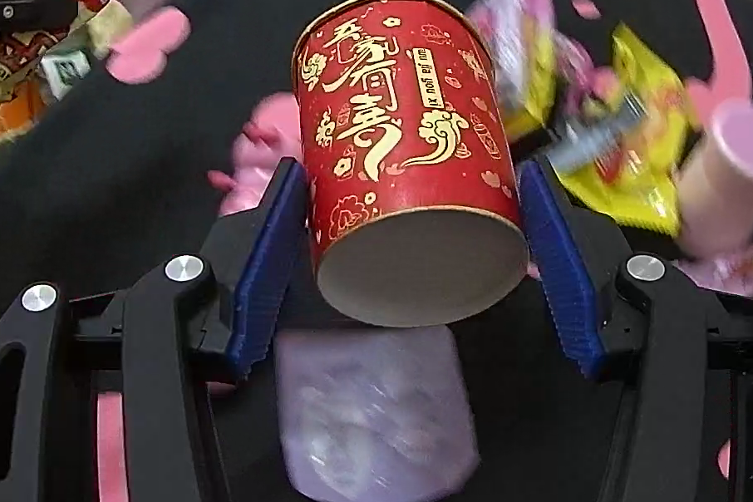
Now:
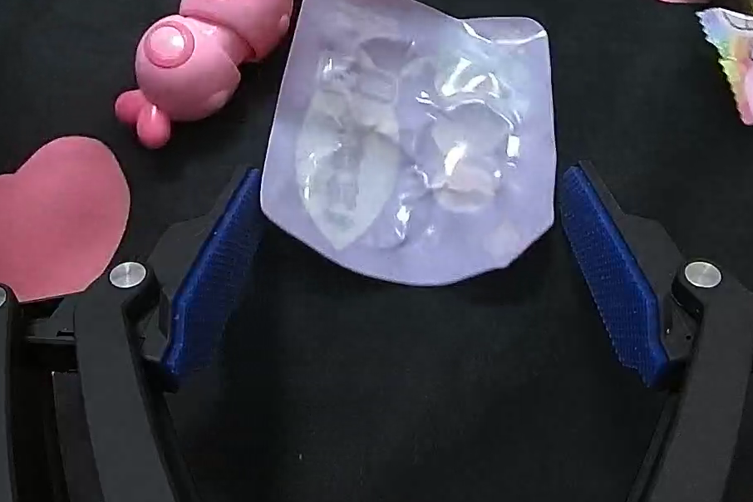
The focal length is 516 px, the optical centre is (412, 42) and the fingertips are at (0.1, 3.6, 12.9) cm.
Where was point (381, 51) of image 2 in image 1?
[340, 373]
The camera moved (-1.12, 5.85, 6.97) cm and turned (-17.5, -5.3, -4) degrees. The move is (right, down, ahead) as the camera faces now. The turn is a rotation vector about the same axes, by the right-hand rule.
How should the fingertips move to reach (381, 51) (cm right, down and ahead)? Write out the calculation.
Same point in image 1: (340, 373)
Lens distortion: too large to triangulate
Depth by eye ≈ 14.0 cm
Right of the camera = (x - centre x) · depth / focal length = (381 - 412) · 14.0 / 516 = -0.8 cm
Down from the camera = (y - centre y) · depth / focal length = (51 - 42) · 14.0 / 516 = 0.2 cm
Offset = (right, down, depth) - fingertips = (-0.8, 0.2, 14.0) - (0.1, 3.6, 12.9) = (-0.9, -3.4, 1.1) cm
Is that point where the fingertips would close? no
